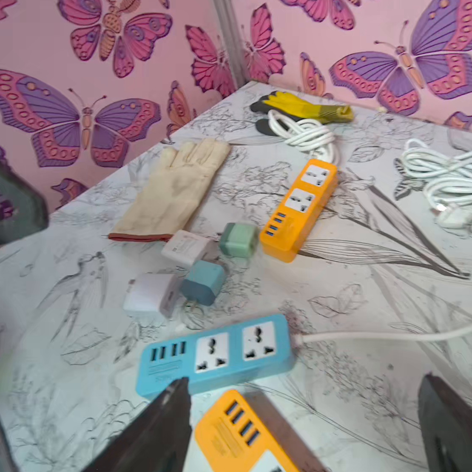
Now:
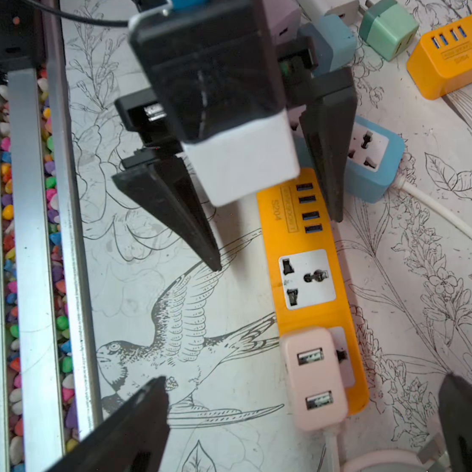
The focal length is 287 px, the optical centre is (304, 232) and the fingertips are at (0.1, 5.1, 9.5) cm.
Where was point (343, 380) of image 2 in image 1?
out of view
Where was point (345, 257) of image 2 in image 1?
[295, 431]
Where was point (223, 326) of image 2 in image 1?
out of view
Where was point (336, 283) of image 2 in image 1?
out of view
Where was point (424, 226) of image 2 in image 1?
[336, 355]
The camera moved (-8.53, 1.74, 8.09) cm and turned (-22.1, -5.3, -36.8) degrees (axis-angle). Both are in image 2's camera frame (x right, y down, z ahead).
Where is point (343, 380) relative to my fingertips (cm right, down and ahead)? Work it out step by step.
In image 1: out of view, so can't triangulate
Estimated depth: about 17.8 cm
Right of the camera: about 2.4 cm
Down from the camera: about 8.6 cm
From the fingertips = (right, down, depth) - fingertips = (2.4, 8.6, 17.8) - (0.1, 5.1, 9.5) = (2.3, 3.5, 8.3) cm
Between the fingers? no
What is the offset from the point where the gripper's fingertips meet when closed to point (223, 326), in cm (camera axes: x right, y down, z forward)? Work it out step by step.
In image 1: out of view, so can't triangulate
Estimated depth: about 20.8 cm
Right of the camera: about -5.9 cm
Down from the camera: about 6.4 cm
From the fingertips = (right, down, depth) - fingertips = (-5.9, 6.4, 20.8) - (0.1, 5.1, 9.5) = (-6.0, 1.3, 11.3) cm
Between the fingers? no
